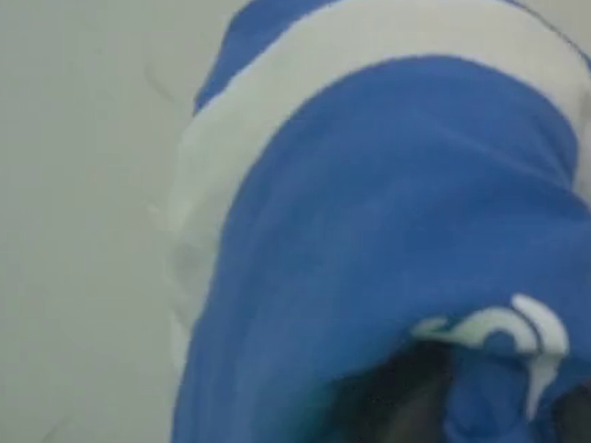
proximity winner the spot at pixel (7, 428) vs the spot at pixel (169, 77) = The spot at pixel (169, 77)
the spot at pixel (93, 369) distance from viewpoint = 19 in
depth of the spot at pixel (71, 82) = 15 in
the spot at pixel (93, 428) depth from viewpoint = 20 in
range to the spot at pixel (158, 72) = 15 in
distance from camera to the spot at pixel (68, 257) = 18 in
